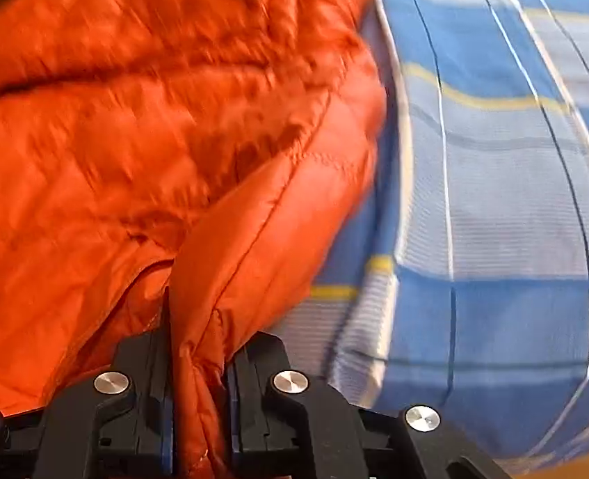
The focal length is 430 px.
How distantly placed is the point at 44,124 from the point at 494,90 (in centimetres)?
38.4

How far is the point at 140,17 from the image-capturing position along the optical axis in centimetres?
36.6

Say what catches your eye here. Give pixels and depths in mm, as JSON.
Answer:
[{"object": "jacket", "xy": [95, 147], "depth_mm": 286}]

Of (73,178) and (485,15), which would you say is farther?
(485,15)

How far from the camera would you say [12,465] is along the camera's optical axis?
5.9 cm

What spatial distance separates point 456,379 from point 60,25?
0.471m

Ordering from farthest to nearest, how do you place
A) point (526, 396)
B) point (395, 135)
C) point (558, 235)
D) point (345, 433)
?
point (395, 135) > point (558, 235) > point (526, 396) > point (345, 433)

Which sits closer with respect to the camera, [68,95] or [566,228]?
[566,228]

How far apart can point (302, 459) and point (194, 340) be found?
0.036m

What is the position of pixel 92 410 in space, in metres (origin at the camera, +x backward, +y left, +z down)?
(-0.070, 0.036, 0.033)

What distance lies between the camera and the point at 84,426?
0.066 metres

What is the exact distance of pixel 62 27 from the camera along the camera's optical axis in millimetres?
366

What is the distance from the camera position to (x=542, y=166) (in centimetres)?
27.4

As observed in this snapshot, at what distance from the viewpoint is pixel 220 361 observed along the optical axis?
0.092 meters

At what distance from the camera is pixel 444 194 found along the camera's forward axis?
0.269 meters

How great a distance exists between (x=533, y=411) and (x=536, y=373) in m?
0.024

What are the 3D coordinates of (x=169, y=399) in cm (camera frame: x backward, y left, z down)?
(-8.2, 2.4, 3.4)

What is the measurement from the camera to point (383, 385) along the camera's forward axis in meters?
0.200
